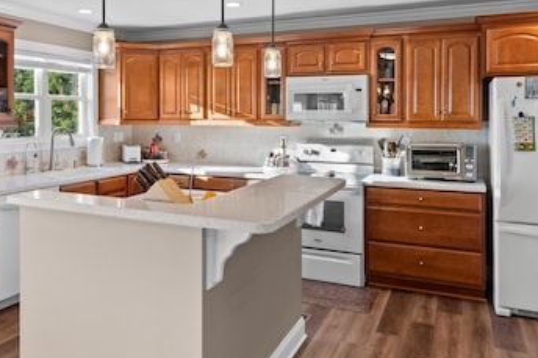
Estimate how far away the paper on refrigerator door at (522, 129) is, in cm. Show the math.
Endpoints: (522, 112), (523, 152)
True span ≈ 27.8 cm
Apparent span = √((523 − 522)² + (152 − 112)²) = 40 px
Focal length ≈ 530 px
Distance = focal length × true span / apparent span = 530 × 27.8 / 40 = 368.4 cm
